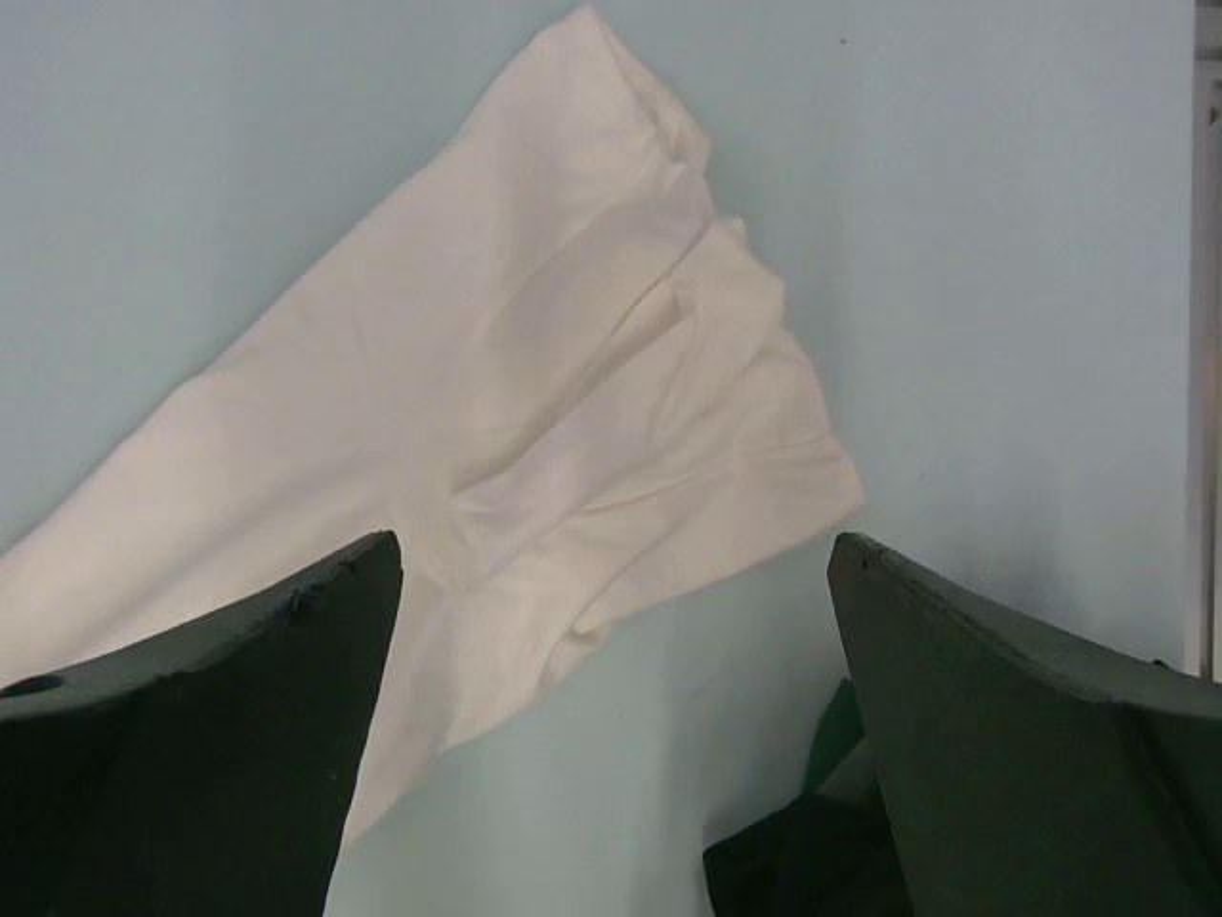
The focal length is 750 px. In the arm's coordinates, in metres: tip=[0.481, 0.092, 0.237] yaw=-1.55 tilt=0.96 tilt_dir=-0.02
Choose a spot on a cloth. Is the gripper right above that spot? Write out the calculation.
Cloth: at (537, 373)
Going straight down, the gripper lands at: (590, 530)
Error right in the image ≈ -0.024 m
Error up in the image ≈ 0.073 m
Image right, in the arm's axes = (cos(yaw), sin(yaw)) = (cos(-1.55), sin(-1.55)) = (0.021, -1.000)
Image up, in the arm's axes = (-sin(yaw), cos(yaw)) = (1.000, 0.021)
Move = error right × image right + error up × image up = -0.024 × (0.021, -1.000) + 0.073 × (1.000, 0.021) = (0.072, 0.026) m
Goal = tip + move = (0.481, 0.092) + (0.072, 0.026) = (0.553, 0.118) m
Length of the move = √(0.072² + 0.026²) = 0.077 m
Lined up (within 0.02 m)? 0.077 ≥ 0.02, so no
